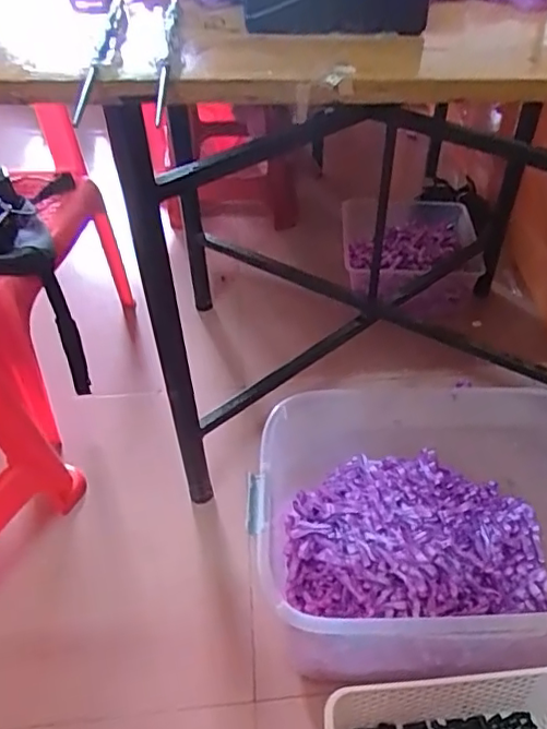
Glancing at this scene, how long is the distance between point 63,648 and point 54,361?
1.511 feet

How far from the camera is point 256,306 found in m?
1.494

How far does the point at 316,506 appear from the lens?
934mm

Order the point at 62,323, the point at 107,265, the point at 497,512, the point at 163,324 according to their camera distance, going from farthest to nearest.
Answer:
1. the point at 107,265
2. the point at 62,323
3. the point at 497,512
4. the point at 163,324

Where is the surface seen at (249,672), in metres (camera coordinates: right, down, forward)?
(-0.033, 0.436, 0.853)

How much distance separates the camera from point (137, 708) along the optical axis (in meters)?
0.823

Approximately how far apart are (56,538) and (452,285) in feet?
2.962

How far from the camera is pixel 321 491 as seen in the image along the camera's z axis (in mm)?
942

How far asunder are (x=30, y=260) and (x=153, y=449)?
388 mm

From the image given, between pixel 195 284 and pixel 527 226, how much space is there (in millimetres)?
756

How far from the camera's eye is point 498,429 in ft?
3.671

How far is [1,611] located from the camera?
3.025 ft

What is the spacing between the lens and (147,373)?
1514mm

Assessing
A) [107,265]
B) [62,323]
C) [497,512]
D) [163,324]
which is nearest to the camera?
[163,324]

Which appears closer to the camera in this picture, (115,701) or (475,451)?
(115,701)

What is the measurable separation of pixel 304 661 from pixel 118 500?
1.465 feet

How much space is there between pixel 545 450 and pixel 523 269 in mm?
504

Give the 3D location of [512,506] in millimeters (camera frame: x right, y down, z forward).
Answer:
(391, 234, 963)

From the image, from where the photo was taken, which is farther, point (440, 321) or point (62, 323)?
point (440, 321)

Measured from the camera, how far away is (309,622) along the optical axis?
2.119 ft

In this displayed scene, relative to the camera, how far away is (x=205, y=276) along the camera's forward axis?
1385 mm

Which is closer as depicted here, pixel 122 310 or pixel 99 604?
pixel 99 604

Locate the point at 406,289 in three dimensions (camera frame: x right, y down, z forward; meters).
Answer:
(0.275, -0.152, 1.258)
